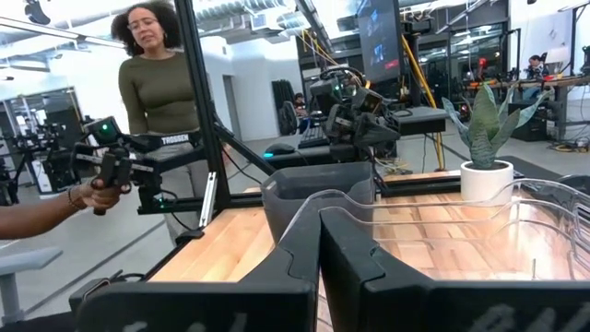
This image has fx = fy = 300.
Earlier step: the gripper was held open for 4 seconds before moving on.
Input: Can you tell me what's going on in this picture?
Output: A gripper's dark jaws point toward a table holding a bin and a potted plant, while a woman in glasses stands nearby and someone's hand holds a device at the left, in a busy workshop-like room.
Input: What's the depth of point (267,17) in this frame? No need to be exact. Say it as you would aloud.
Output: Four hundred sixty-eight centimetres
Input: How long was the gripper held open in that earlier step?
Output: It was held open for 4 seconds.
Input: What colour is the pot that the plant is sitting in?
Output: The plant's pot is white.
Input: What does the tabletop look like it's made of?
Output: Light-coloured wood
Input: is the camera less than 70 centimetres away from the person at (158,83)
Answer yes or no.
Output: No
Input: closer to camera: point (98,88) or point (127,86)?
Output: Point (127,86)
